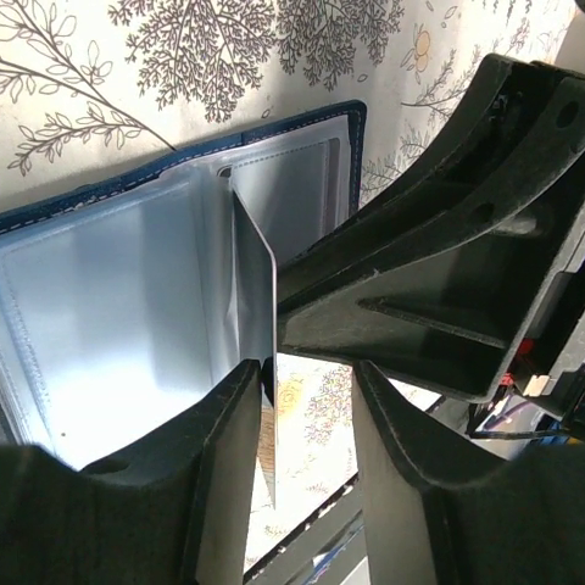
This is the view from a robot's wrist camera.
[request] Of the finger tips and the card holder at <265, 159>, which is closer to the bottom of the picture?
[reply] the finger tips
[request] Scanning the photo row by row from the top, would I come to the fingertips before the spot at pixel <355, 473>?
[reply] yes
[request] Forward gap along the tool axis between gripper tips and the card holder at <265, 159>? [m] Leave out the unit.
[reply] 0.067
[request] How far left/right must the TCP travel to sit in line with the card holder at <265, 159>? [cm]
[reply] 1.5 left
